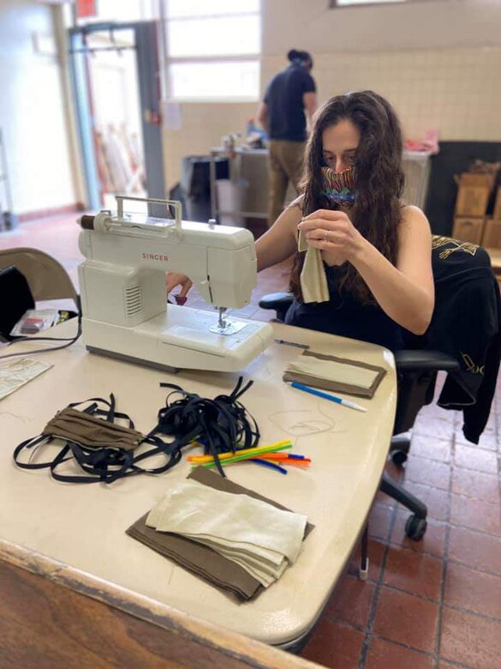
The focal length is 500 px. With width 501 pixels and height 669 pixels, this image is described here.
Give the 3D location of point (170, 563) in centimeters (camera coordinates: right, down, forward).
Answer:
(-10, 29, 63)

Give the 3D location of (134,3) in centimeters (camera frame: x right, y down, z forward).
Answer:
(-134, -381, 580)

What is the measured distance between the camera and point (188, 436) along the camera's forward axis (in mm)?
854

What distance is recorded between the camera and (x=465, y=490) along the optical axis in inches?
71.6

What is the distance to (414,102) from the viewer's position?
470cm

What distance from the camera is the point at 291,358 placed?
3.86 feet

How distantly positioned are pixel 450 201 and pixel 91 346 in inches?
174

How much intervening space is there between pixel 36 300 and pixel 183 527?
1.17 m

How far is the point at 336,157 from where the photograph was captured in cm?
125

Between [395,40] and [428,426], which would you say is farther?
[395,40]

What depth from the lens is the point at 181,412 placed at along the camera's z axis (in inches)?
34.9

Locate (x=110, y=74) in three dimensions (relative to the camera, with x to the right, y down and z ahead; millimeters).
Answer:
(-2051, -3796, 7359)

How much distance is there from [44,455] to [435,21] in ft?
16.5

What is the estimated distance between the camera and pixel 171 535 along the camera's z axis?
2.17ft

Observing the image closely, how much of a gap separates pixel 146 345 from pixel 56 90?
640 centimetres

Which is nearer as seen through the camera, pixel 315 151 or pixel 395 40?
pixel 315 151

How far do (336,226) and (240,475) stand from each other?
547 mm

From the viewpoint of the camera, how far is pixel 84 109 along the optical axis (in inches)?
256

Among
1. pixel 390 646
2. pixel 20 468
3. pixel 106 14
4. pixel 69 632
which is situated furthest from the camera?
pixel 106 14

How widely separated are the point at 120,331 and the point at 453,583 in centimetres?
118

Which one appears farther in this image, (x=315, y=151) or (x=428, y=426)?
(x=428, y=426)

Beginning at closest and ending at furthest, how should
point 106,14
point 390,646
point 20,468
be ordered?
point 20,468, point 390,646, point 106,14

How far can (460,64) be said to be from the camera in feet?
14.5
